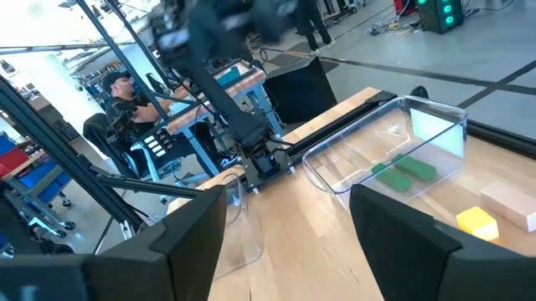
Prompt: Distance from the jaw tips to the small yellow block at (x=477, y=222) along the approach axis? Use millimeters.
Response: Roughly 180 millimeters.

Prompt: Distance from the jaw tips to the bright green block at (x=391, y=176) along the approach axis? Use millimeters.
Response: Roughly 267 millimeters.

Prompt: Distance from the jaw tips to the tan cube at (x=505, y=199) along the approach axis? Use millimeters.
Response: Roughly 197 millimeters.

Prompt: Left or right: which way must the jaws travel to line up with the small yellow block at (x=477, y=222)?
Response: Should be right.

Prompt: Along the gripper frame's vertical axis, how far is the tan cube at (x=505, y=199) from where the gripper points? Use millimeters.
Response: The up/down move of the end effector in its own frame that lines it up with the tan cube at (x=505, y=199) is 125 millimeters down.

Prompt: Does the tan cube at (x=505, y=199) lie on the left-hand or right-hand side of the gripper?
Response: Pretty sure it's right.

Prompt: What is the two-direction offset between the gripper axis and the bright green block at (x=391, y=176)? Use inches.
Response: The gripper should go 7.0 inches right and 5.0 inches down.

